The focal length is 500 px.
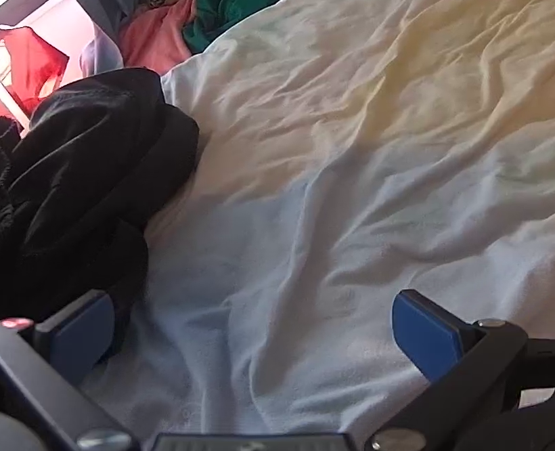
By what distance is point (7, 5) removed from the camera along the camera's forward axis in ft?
4.980

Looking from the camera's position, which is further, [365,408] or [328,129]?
[328,129]

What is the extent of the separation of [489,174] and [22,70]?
52.74 inches

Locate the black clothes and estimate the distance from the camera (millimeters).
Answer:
[83,178], 392 millimeters

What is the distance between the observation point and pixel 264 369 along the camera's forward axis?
0.254 m

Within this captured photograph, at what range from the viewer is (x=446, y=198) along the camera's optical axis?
30.1 cm

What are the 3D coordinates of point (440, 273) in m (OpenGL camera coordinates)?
(0.087, -0.027, -0.261)

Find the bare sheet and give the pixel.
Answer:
(482, 110)

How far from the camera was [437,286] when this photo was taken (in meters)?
0.256

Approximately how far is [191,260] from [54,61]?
116.2 centimetres

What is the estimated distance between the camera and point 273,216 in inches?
14.32

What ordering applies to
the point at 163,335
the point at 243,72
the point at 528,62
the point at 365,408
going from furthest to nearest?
the point at 243,72 → the point at 528,62 → the point at 163,335 → the point at 365,408

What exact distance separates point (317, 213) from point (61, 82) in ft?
4.348

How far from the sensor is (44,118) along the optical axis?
45.3 cm

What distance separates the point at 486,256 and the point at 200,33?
1.138 metres

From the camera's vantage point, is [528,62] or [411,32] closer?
[528,62]

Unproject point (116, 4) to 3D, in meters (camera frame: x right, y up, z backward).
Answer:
(-0.482, 0.658, -1.355)

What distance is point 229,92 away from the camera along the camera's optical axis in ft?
1.892

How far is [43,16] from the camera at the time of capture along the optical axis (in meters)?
1.511
